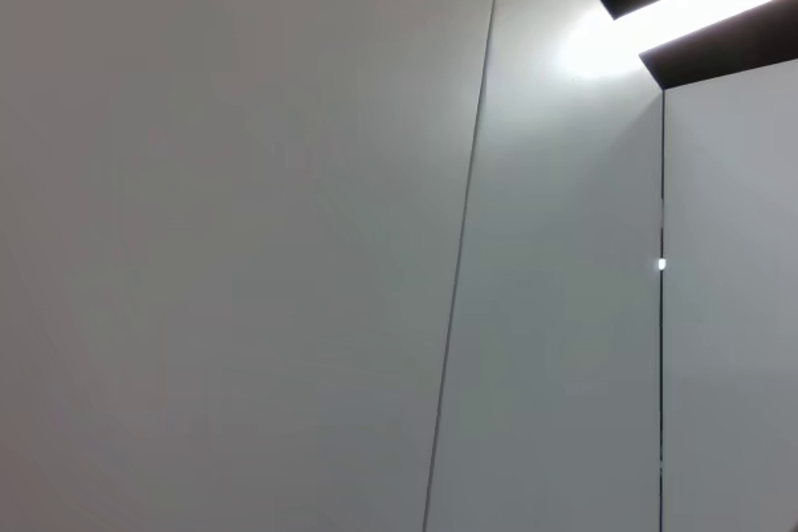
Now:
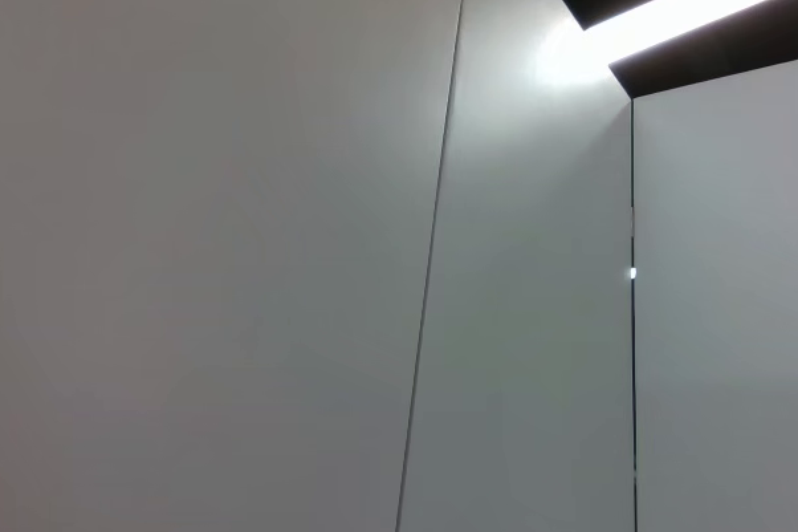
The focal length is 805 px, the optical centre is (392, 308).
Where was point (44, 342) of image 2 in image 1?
[97, 332]
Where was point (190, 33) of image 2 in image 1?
[231, 34]
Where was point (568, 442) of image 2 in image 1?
[595, 432]
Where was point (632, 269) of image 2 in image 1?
[662, 261]
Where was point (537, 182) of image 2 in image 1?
[567, 175]
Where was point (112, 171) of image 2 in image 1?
[158, 169]
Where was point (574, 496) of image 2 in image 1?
[602, 485]
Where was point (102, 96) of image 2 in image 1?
[149, 96]
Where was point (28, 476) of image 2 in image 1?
[83, 458]
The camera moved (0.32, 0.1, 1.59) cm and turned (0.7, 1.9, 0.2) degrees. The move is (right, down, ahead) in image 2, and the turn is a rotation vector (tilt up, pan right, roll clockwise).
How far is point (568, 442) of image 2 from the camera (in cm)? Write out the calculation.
Same point in image 1: (595, 432)
Lens distortion: small
Without the rotation = (595, 432) rotated by (-0.7, -1.9, -0.2) degrees = (568, 440)
Shift in y = 440 - 442 = -2 px, too small to triangulate
Estimated depth ≈ 76.3 cm
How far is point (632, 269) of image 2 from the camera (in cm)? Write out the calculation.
Same point in image 1: (662, 261)
Lens distortion: small
Without the rotation = (662, 261) rotated by (-0.7, -1.9, -0.2) degrees = (632, 270)
Shift in y = 270 - 269 = 1 px, too small to triangulate
Estimated depth ≈ 98.7 cm
